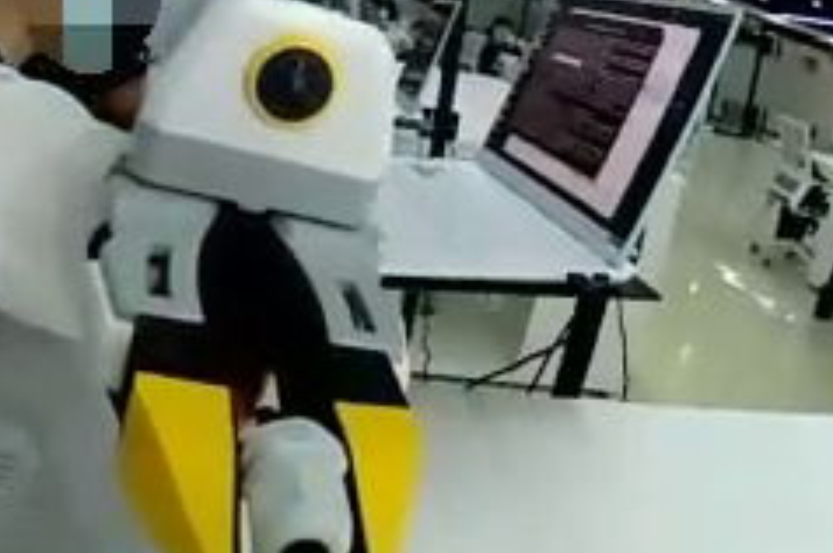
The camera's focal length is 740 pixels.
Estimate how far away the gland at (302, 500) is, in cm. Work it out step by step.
True size: about 2.1 cm
Edges: (243, 500), (348, 500)
Apparent size = 348 - 243 = 105 px
Depth = focal length * true size / apparent size = 740 * 2.1 / 105 = 14.8 cm
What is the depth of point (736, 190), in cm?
451.3
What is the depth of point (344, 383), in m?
0.181
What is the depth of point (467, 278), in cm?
56.4
